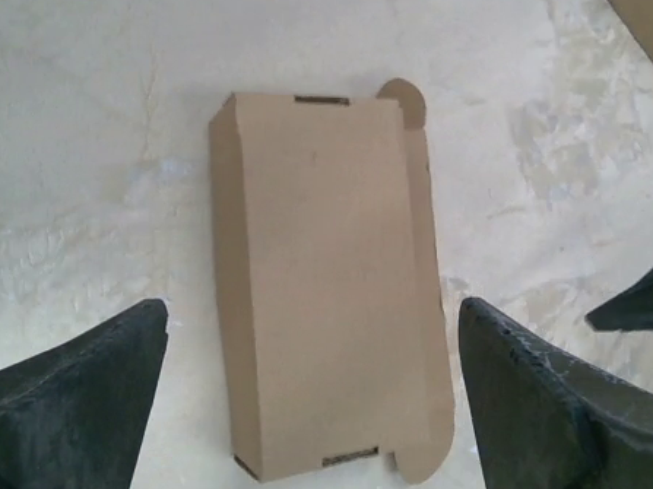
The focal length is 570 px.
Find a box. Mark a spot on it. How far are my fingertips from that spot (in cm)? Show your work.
Where the fingertips would meet: pixel (311, 312), depth ≈ 14.8 cm
Box: pixel (314, 285), depth ≈ 27.3 cm
Forward = object depth - fingertip depth = 27.3 - 14.8 = 12.5 cm
Right of the fingertips ≈ -0.6 cm
Down from the fingertips ≈ 0.8 cm
Distance = √(forward² + right² + down²) = √(12.5² + (-0.6)² + 0.8²) = 12.5 cm
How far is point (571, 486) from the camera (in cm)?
7.8
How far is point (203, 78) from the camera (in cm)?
31.9
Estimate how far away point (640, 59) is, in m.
0.476
